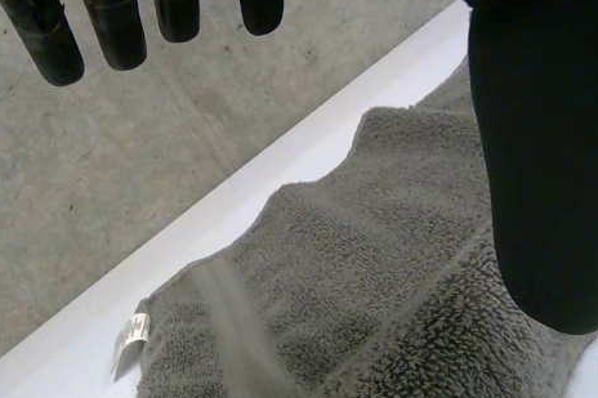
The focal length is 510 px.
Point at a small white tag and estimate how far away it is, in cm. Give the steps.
Location: (133, 338)
Opposite edges: (115, 375), (143, 314)
Size in the image = √((143 − 115)² + (375 − 314)²) = 67 px
True size ≈ 5.2 cm
Depth = focal length × true size / size in the image = 510 × 5.2 / 67 = 39.6 cm
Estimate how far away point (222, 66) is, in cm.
73.6
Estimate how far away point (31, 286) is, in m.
0.66
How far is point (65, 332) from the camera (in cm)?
57.8
